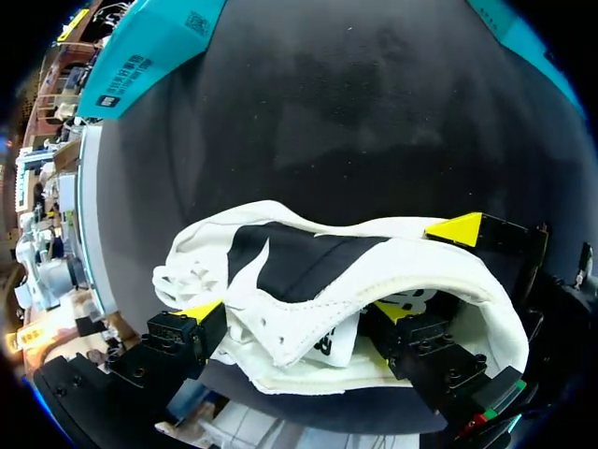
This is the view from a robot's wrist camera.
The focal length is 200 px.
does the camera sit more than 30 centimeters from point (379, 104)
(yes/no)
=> No
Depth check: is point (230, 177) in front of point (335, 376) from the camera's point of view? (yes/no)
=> No
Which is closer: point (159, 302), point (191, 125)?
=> Point (191, 125)
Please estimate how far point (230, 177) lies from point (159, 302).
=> Approx. 30 centimeters
